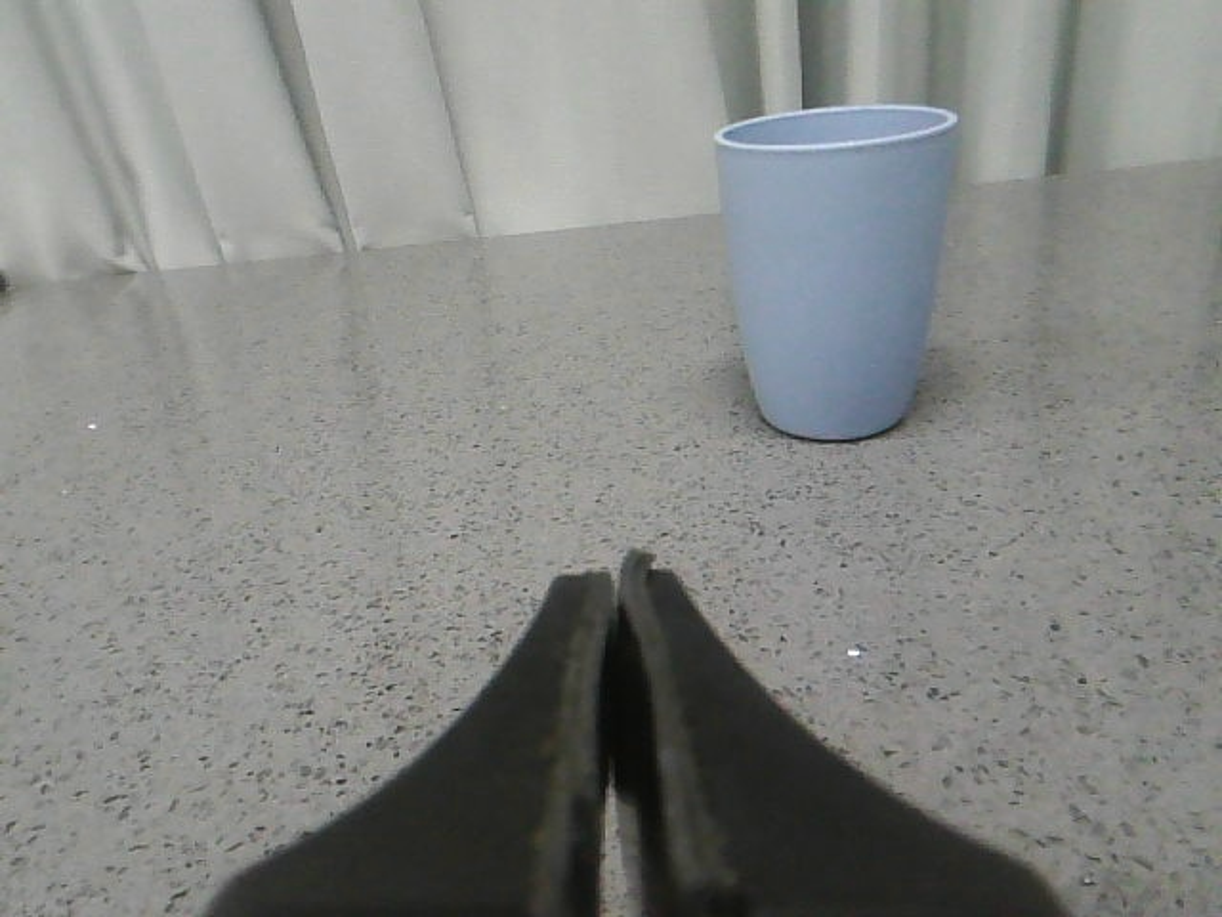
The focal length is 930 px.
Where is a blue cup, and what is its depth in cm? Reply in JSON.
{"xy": [833, 191], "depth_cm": 28.3}
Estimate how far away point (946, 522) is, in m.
0.280
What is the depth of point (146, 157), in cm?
63.8
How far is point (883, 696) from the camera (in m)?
0.216
